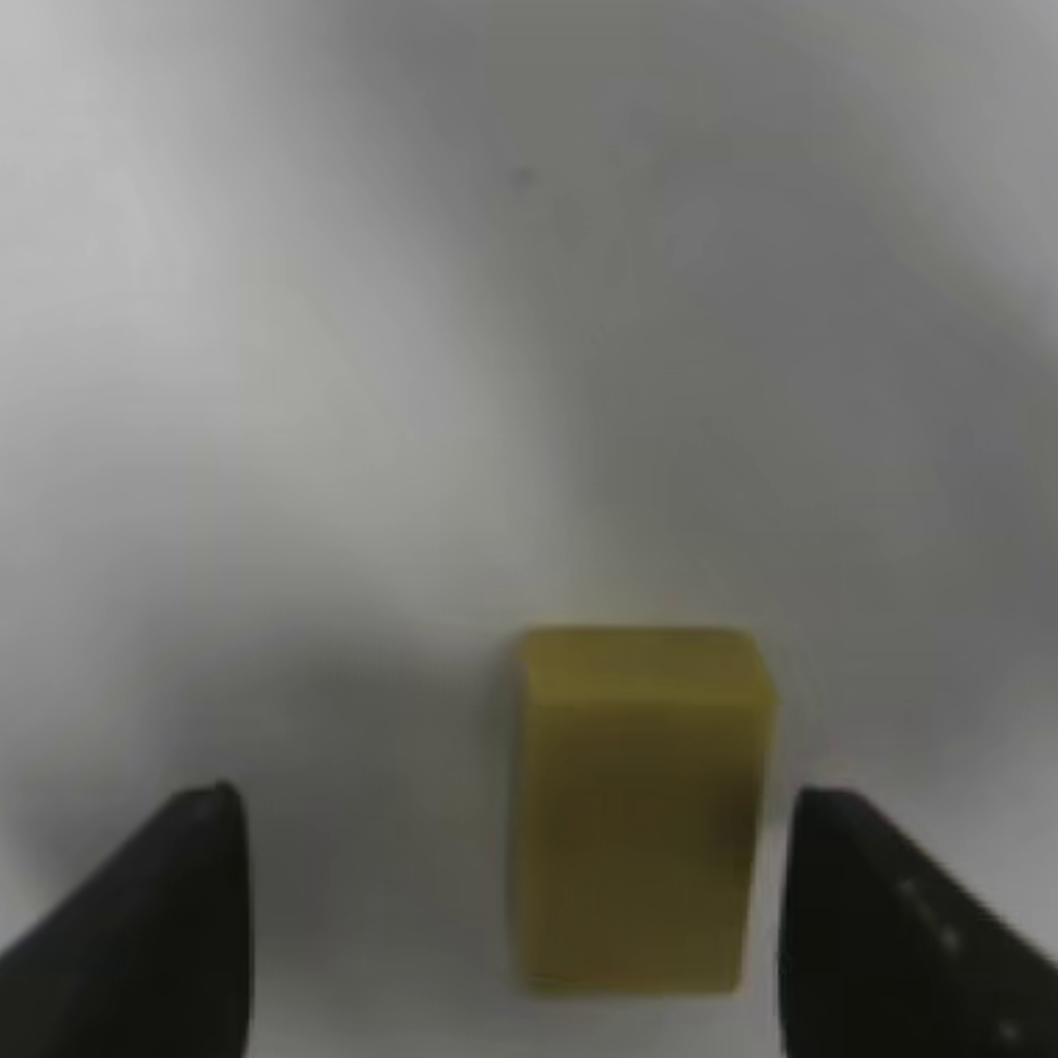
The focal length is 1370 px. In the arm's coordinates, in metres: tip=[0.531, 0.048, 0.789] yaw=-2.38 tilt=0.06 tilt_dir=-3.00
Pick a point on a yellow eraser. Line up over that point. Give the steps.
Yellow eraser: at (642, 717)
Where the gripper would land: (509, 871)
Gap right in the picture ≈ 0.012 m
Gap up in the picture ≈ 0.015 m
Picture right, in the arm's axes = (cos(yaw), sin(yaw)) = (cos(-2.38), sin(-2.38)) = (-0.724, -0.690)
Picture up, in the arm's axes = (-sin(yaw), cos(yaw)) = (0.690, -0.724)
Move = gap right * picture right + gap up * picture up = 0.012 * (-0.724, -0.690) + 0.015 * (0.690, -0.724) = (0.002, -0.019) m
Target = tip + move = (0.531, 0.048) + (0.002, -0.019) = (0.533, 0.029) m
Length of the move = sqrt(0.002^2 + (-0.019)^2) = 0.019 m
Lined up already (within 0.02 m)? 0.019 < 0.02, so yes
